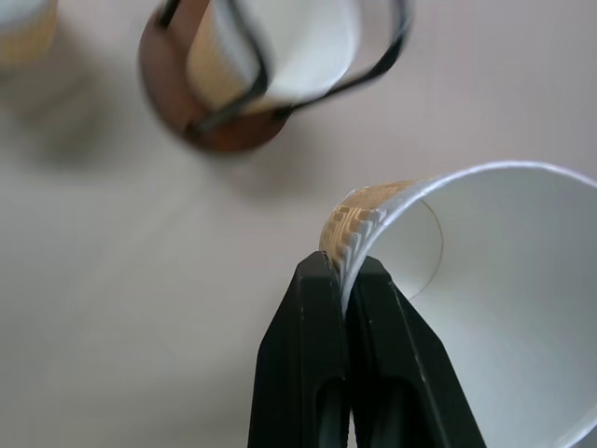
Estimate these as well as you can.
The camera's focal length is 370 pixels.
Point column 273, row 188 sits 28 centimeters from the camera.
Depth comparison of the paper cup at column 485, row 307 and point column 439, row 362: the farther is the paper cup at column 485, row 307.
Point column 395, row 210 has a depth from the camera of 7 centimeters.
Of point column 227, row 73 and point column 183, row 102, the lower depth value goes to point column 227, row 73.
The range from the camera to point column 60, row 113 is 20 centimeters.
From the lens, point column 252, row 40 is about 14 centimeters away.
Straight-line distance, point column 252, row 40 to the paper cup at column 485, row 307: 13 centimeters.
